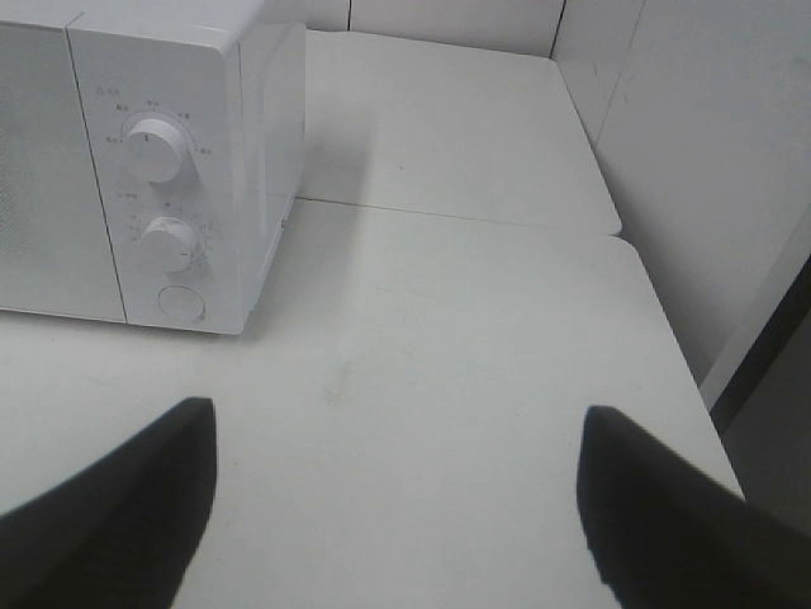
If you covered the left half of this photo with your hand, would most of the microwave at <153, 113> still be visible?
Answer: No.
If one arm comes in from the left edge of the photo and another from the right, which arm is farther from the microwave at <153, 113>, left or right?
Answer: Right.
